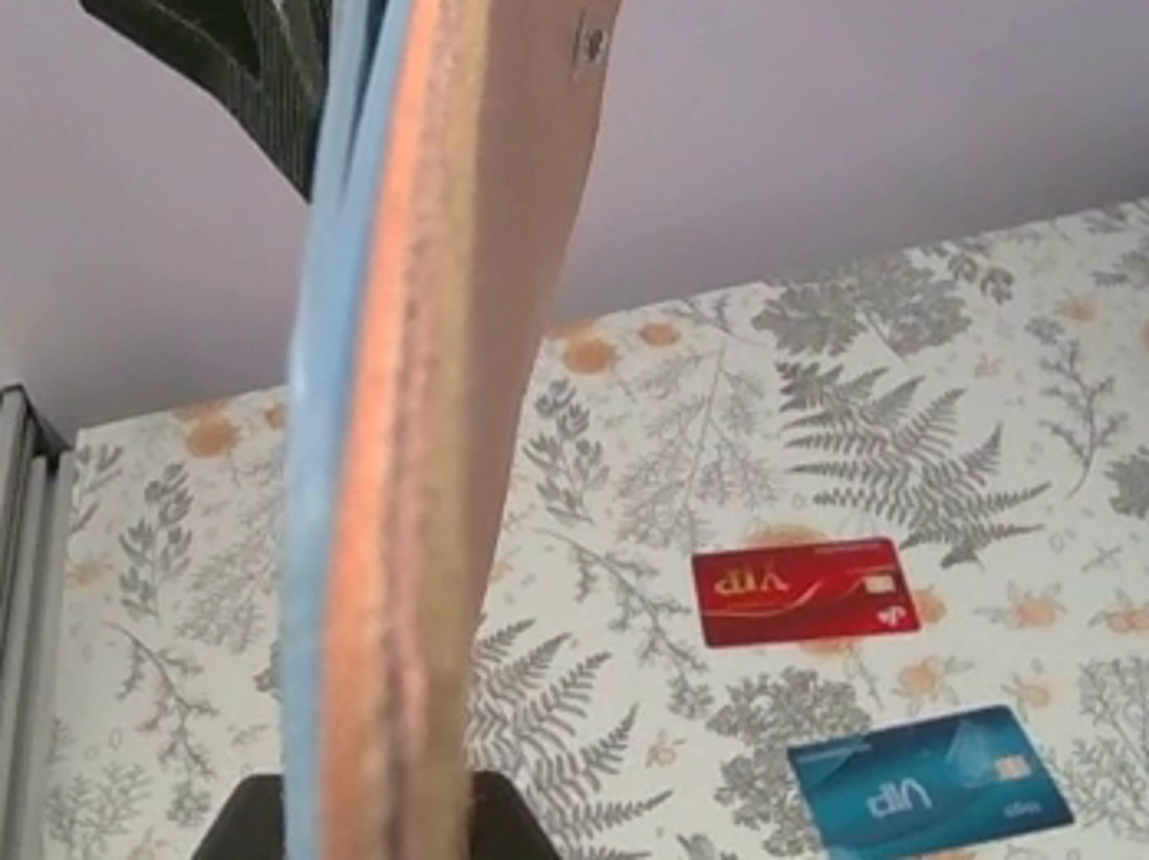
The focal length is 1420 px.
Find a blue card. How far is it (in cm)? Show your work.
Location: (936, 785)
Opposite edges: (810, 811), (1042, 762)
Size in the image = √((1042 − 810)² + (811 − 762)²) = 237 px
Real size ≈ 8.5 cm
Depth = focal length × real size ÷ size in the image = 1420 × 8.5 ÷ 237 = 50.9 cm
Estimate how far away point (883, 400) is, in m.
0.678
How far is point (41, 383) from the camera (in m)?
0.819
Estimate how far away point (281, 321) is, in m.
0.808
